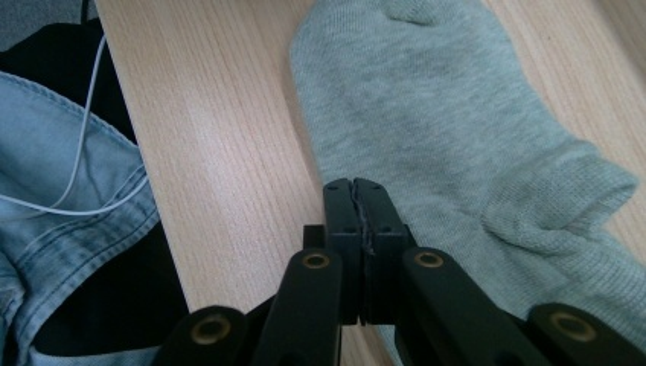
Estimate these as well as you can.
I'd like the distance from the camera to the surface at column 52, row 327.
It's about 15 centimetres away.
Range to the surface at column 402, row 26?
About 12 centimetres from the camera.
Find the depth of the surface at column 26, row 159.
I'd say 19 centimetres.
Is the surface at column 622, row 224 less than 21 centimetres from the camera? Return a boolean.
true
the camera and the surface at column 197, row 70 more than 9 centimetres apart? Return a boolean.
true
